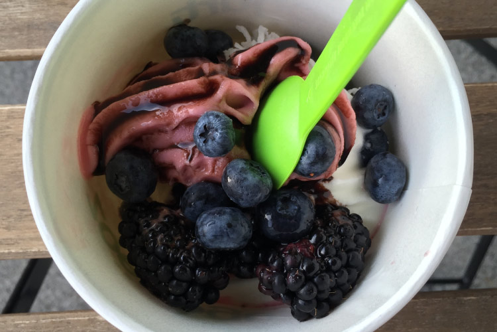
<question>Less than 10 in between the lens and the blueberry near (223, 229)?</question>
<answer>yes</answer>
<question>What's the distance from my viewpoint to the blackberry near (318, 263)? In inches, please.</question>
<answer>6.3 in</answer>
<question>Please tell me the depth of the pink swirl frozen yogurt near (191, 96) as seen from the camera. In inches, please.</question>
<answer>6.8 in</answer>
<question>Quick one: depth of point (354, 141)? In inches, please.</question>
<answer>7.1 in</answer>
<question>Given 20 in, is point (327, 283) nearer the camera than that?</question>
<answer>yes</answer>
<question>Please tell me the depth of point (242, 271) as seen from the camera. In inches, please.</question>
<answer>6.7 in</answer>
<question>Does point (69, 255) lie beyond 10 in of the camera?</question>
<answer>no</answer>
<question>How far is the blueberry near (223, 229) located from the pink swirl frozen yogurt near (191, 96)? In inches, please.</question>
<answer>1.4 in</answer>
